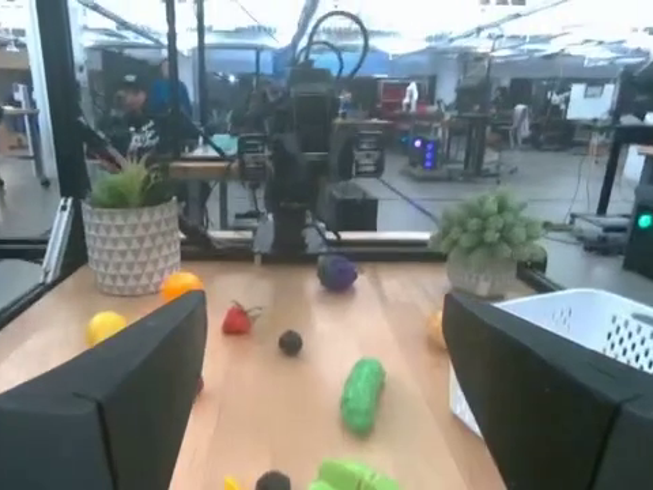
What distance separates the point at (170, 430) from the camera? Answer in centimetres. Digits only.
7.9
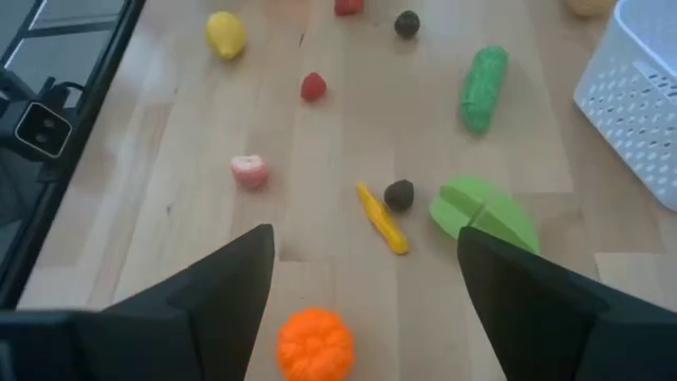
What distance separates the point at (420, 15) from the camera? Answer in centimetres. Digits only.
37.4
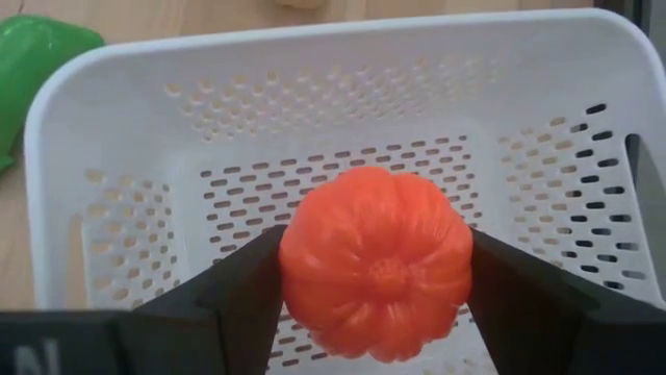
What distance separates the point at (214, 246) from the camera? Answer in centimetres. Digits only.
16.6
